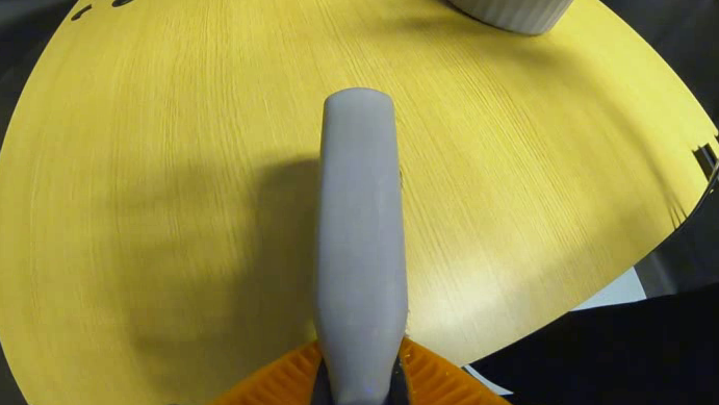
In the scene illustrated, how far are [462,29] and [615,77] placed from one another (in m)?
0.247

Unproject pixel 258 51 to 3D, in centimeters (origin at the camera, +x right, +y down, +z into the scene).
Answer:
(-10.4, -17.3, 29.6)

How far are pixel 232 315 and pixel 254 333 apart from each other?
19mm

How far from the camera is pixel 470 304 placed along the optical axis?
0.689 ft

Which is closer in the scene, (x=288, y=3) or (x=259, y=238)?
(x=259, y=238)

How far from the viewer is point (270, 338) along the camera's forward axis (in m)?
0.188

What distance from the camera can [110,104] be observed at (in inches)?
10.03

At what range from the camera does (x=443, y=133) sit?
266 millimetres

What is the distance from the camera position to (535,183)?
0.833 ft

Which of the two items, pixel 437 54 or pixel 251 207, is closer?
pixel 251 207

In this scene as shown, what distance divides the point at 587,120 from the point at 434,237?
0.246m

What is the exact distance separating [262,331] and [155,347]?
0.081m

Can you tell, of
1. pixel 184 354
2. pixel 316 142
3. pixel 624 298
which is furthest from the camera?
pixel 624 298

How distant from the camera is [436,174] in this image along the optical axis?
0.818 feet

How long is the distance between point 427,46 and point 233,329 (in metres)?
0.342

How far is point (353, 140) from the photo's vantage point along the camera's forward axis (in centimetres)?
13.3

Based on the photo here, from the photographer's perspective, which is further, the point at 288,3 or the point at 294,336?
the point at 288,3

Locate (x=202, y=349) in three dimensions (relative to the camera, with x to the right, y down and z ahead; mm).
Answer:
(-101, 109, 179)

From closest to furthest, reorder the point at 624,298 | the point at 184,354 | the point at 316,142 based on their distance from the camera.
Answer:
the point at 184,354, the point at 316,142, the point at 624,298

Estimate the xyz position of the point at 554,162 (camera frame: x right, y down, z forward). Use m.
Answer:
(0.177, -0.039, 0.265)

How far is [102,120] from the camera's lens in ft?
0.811

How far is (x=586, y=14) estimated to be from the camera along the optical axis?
422mm

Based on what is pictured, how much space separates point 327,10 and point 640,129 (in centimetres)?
42.5
